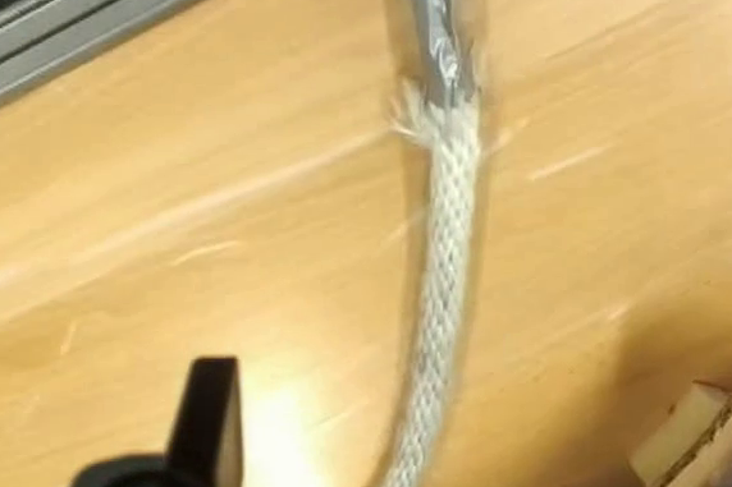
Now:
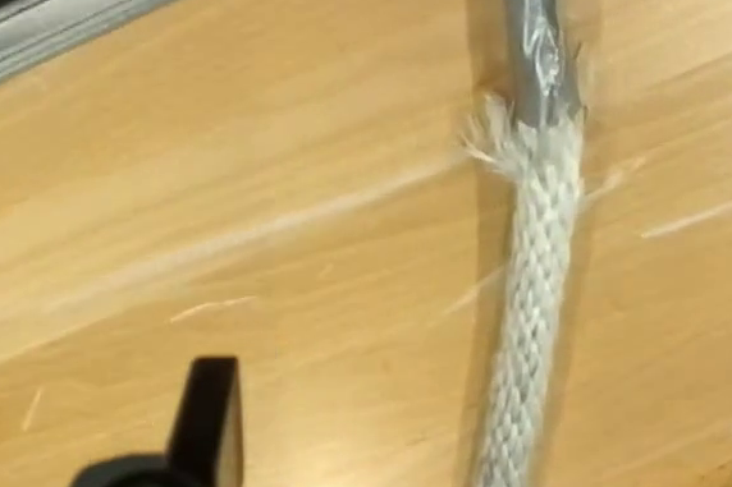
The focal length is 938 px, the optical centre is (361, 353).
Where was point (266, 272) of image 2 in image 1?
[244, 222]
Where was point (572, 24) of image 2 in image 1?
[466, 25]
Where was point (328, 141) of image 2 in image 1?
[286, 121]
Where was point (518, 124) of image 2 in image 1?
[430, 105]
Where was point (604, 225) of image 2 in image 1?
[499, 172]
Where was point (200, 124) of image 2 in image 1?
[187, 114]
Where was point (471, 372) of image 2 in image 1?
[405, 287]
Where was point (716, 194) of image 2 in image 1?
[582, 143]
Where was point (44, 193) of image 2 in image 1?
[69, 173]
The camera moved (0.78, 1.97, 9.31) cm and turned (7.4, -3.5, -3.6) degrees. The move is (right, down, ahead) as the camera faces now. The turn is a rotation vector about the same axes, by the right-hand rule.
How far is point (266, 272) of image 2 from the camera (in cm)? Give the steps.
Match in image 1: (244, 222)
Lens distortion: small
Without the rotation = (244, 222) rotated by (-7.4, 3.5, 3.6) degrees = (307, 339)
Shift in y = 339 − 272 = 67 px
Pixels from centre = 339 − 353 = -14 px
Depth = (focal length × move down − pixels from centre × move ahead) ÷ shift = (938 × 1.97 − (-14) × 9.31) ÷ 67 = (1847.86 − (-130.34)) ÷ 67 = 1978.2 ÷ 67 = 29.5 cm
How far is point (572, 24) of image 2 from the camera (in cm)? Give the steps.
Match in image 1: (466, 25)
Lens distortion: small
Without the rotation = (466, 25) rotated by (-7.4, 3.5, 3.6) degrees = (536, 162)
Shift in y = 162 − 24 = 138 px
Pixels from centre = 162 − 353 = -191 px
Depth = (focal length × move down − pixels from centre × move ahead) ÷ shift = (938 × 1.97 − (-191) × 9.31) ÷ 138 = (1847.86 − (-1778.21)) ÷ 138 = 3626.07 ÷ 138 = 26.3 cm
